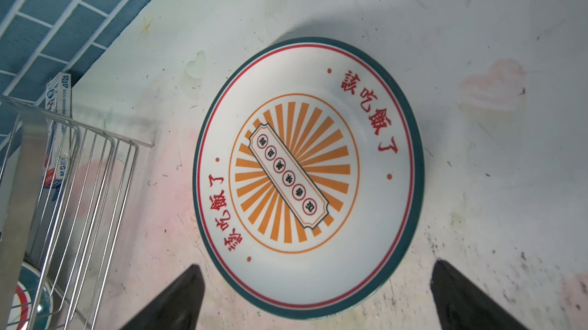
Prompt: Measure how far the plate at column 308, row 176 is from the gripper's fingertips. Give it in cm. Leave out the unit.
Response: 8.1

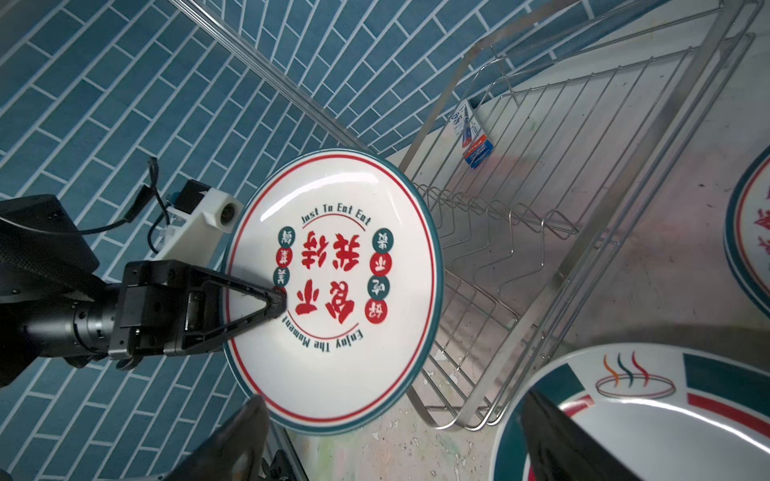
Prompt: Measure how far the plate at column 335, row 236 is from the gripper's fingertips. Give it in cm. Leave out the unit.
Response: 14.5

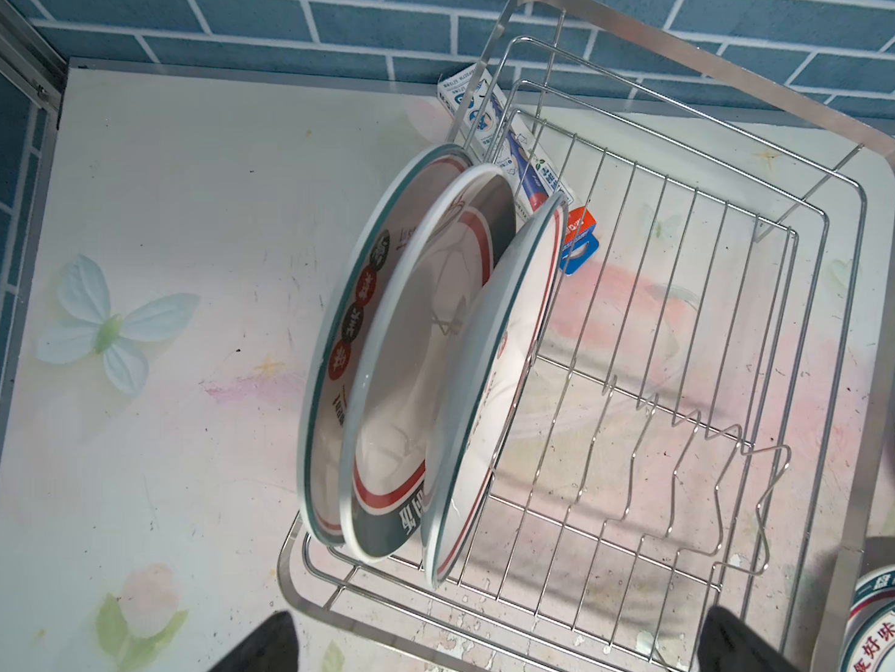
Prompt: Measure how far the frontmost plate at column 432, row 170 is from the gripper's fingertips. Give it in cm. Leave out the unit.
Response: 14.6

